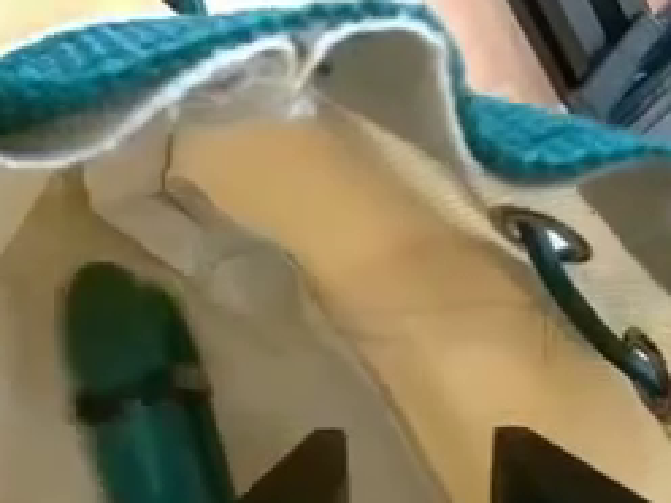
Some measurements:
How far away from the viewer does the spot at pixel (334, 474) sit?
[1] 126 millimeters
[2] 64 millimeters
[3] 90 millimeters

3

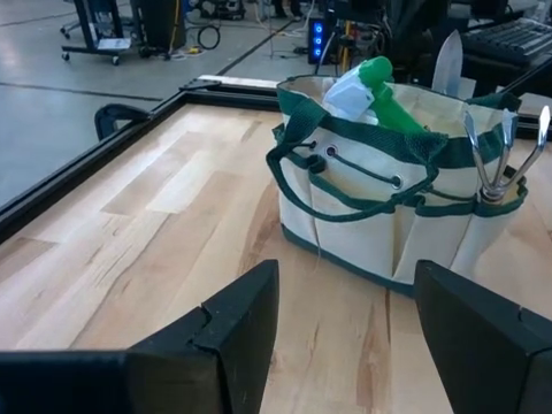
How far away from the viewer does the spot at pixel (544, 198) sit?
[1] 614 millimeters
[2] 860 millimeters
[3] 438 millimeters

3

